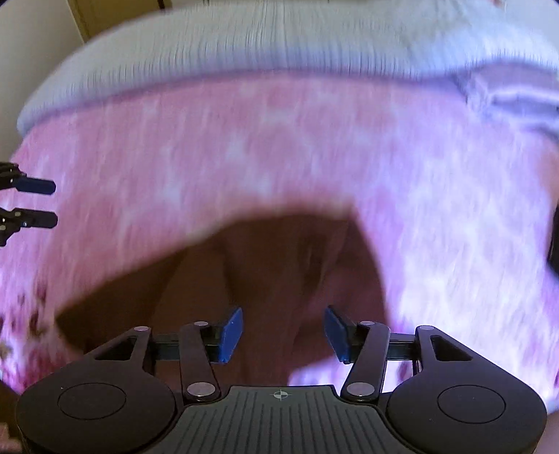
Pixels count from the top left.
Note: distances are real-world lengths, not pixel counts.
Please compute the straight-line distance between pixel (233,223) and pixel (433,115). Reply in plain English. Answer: The 3D distance between pixel (233,223) and pixel (433,115) comes to 574 millimeters.
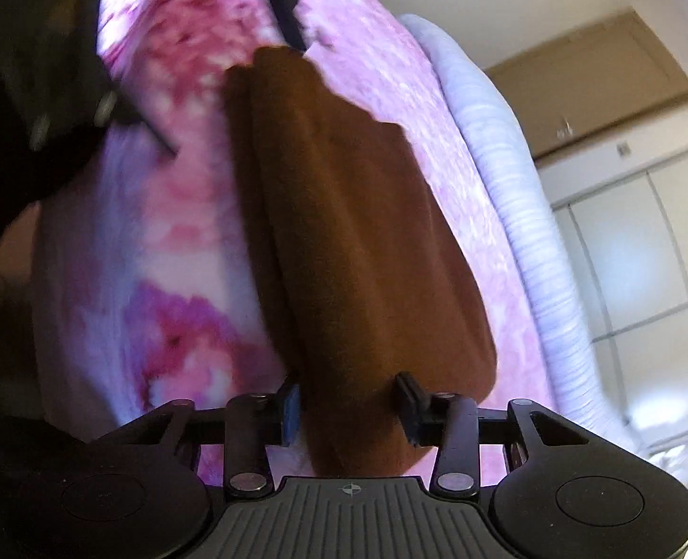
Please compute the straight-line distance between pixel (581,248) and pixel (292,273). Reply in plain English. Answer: The 3D distance between pixel (581,248) and pixel (292,273) comes to 2142 millimeters.
